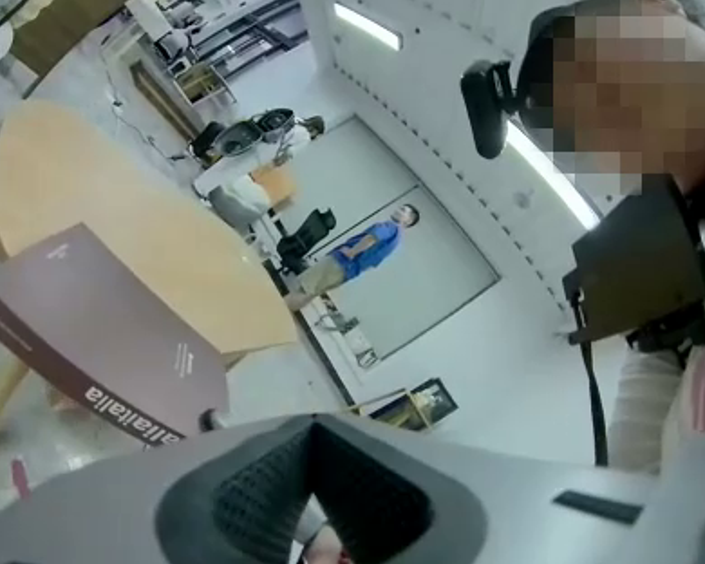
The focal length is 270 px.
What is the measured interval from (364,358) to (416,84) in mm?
3180

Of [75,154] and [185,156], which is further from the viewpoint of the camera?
[185,156]

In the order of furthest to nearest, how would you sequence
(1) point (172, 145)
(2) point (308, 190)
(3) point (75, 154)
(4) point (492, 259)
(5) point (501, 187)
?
(2) point (308, 190) → (4) point (492, 259) → (5) point (501, 187) → (1) point (172, 145) → (3) point (75, 154)

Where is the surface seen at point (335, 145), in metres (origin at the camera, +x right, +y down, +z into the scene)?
(-0.212, -2.014, 3.781)

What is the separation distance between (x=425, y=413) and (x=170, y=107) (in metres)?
4.147

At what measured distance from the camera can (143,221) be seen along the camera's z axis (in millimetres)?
362

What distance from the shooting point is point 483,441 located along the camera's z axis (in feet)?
8.176

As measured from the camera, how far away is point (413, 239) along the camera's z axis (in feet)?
11.133

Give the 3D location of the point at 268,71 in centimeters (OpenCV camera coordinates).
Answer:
(-137.3, -378.7, 400.1)

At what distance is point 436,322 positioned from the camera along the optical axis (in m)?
3.146

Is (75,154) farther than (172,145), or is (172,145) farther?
(172,145)

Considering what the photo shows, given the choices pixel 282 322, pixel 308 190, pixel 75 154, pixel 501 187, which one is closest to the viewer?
pixel 75 154

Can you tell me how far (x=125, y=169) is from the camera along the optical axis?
0.377 metres

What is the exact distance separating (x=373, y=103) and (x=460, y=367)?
375.3 cm

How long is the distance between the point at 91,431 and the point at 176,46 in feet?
17.539

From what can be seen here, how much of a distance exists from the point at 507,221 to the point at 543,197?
72.0 cm

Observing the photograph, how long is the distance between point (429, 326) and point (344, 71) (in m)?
4.020

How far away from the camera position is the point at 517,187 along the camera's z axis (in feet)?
8.220

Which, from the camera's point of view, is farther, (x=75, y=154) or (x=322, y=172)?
(x=322, y=172)

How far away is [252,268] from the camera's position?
0.831 m

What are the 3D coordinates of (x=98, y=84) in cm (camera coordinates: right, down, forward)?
(-168.0, -140.4, 113.6)

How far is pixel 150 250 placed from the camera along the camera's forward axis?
34.2cm

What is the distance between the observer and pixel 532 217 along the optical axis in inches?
101.60
